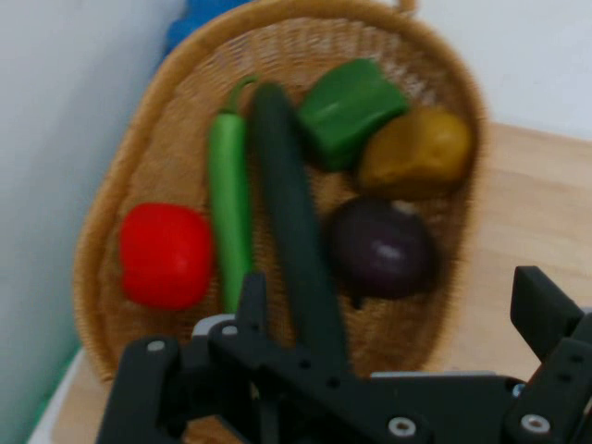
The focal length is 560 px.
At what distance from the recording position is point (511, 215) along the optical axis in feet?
1.48

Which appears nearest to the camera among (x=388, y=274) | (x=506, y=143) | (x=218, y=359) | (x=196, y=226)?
(x=218, y=359)

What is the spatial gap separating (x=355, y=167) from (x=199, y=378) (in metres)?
0.34

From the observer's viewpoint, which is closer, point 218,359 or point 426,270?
point 218,359

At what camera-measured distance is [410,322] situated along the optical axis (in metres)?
0.41

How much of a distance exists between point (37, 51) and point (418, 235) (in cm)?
37.3

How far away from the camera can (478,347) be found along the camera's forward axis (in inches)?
16.26

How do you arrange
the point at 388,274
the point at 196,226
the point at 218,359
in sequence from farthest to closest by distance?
the point at 196,226 > the point at 388,274 > the point at 218,359

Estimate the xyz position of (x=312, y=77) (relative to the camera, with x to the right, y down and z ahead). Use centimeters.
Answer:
(1.4, -13.0, 50.4)

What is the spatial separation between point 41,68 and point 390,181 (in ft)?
1.10

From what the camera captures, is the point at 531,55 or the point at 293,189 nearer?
the point at 293,189

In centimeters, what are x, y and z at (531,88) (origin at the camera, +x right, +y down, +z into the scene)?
(20.9, -11.9, 50.4)

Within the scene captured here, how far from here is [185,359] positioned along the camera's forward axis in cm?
13.3

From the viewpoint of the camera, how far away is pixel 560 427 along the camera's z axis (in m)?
0.09

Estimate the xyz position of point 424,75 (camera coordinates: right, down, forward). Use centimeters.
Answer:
(10.5, -12.1, 46.4)

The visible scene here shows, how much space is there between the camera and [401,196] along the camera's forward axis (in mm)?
433

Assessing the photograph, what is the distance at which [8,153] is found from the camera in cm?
50.9

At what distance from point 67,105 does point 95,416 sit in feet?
0.98

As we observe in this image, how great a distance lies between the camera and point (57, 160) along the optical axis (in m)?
0.56

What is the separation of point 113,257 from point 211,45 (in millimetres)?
195

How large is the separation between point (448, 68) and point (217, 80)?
19.4 cm

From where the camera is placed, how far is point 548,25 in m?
0.53

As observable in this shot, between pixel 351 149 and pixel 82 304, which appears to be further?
pixel 351 149
